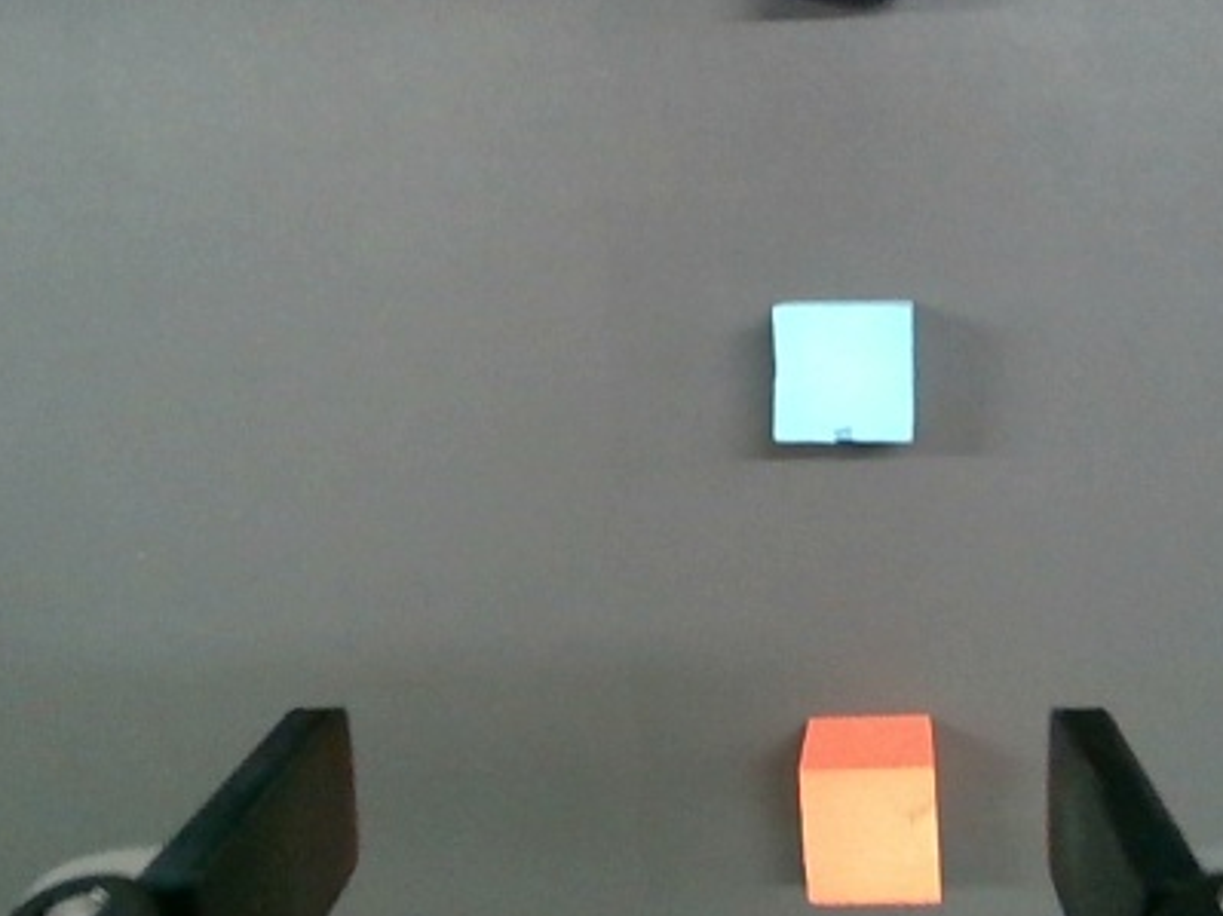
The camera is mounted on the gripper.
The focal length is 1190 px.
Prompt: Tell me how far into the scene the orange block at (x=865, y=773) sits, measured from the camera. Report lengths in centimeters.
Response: 52 cm.

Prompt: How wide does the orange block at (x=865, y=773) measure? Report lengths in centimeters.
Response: 6 cm.

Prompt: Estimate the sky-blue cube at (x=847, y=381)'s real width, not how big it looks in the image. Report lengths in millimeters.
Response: 62 mm.

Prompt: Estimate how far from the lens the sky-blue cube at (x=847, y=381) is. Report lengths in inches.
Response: 21 in.

